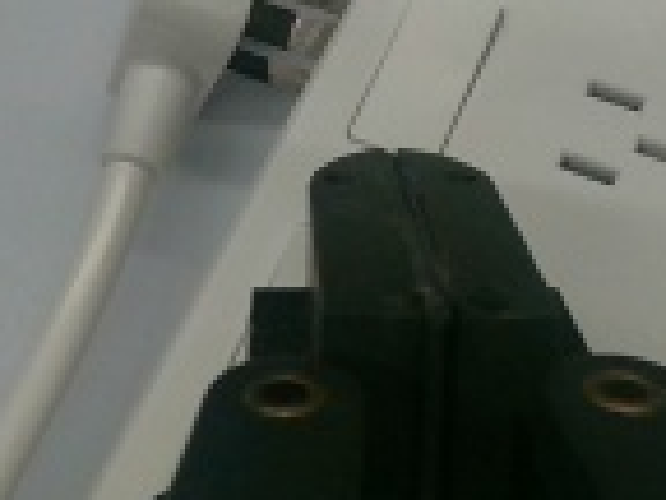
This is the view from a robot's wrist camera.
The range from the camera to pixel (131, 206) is 14.9cm.
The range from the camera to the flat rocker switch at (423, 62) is 14.7cm.
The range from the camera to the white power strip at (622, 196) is 13.8cm.
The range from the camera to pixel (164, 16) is 14.7cm.
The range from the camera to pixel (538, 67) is 14.6cm.
